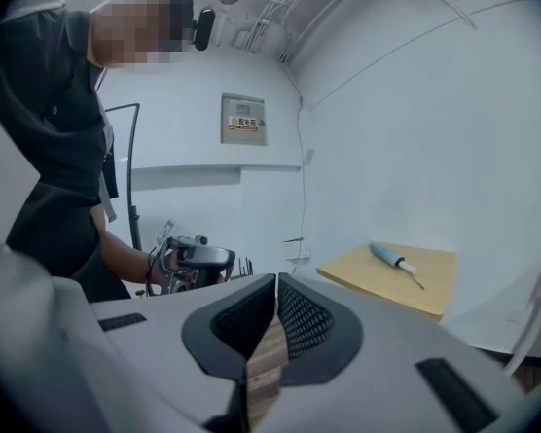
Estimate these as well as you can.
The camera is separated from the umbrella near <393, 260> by 56 centimetres.
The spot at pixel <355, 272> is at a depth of 62 centimetres.
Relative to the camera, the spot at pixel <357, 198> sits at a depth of 107 centimetres.
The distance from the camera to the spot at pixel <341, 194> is 122 centimetres.
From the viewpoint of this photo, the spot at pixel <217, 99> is 114 centimetres away.
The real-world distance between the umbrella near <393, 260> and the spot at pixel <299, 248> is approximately 103 centimetres.
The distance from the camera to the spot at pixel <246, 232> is 138 centimetres.
